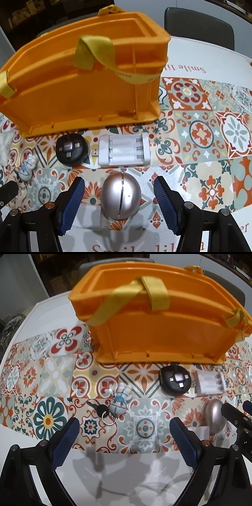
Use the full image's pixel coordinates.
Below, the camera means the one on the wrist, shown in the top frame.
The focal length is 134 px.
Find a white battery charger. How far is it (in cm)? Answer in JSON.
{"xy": [124, 150], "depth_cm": 20.1}
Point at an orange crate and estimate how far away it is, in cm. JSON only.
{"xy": [73, 91], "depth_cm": 15.4}
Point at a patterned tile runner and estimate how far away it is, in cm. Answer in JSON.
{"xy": [214, 130], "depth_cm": 19.8}
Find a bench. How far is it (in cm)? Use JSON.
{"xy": [192, 54], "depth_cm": 30.2}
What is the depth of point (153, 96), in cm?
20.1
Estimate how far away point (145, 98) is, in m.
0.181
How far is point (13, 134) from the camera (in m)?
0.265
